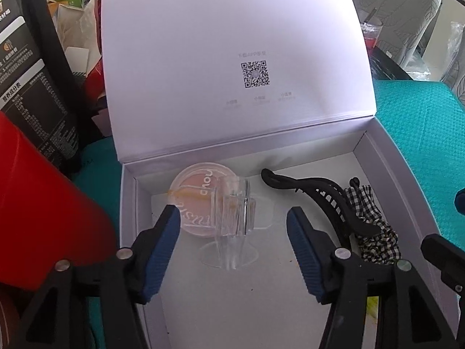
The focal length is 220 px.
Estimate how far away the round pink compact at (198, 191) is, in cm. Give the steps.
Actual size ≈ 5.3 cm
Edge pixels: (185, 230), (208, 162)
Size in pixels = √((208 − 185)² + (230 − 162)²) = 72 px
Distance = focal length × actual size ÷ size in pixels = 220 × 5.3 ÷ 72 = 16.2 cm
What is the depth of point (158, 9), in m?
0.138
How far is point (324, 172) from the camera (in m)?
0.202
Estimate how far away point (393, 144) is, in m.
0.154
